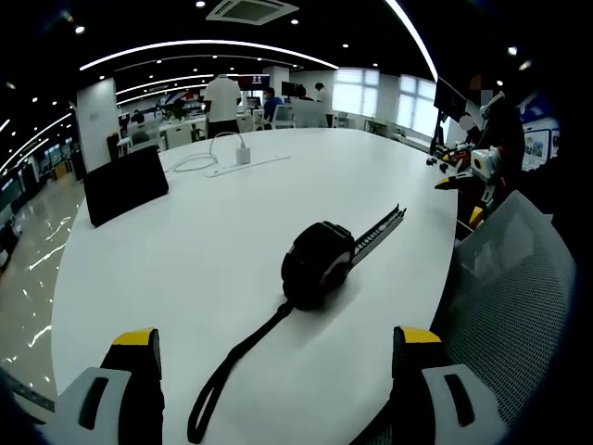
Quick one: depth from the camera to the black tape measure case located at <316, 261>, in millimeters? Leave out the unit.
177
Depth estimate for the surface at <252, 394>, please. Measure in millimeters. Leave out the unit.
136
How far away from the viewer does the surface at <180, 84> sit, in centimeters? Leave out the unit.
443.1
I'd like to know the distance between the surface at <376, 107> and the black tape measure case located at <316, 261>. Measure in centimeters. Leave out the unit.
607.2
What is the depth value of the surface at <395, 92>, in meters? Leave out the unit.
3.714
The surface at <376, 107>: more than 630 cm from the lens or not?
Nope
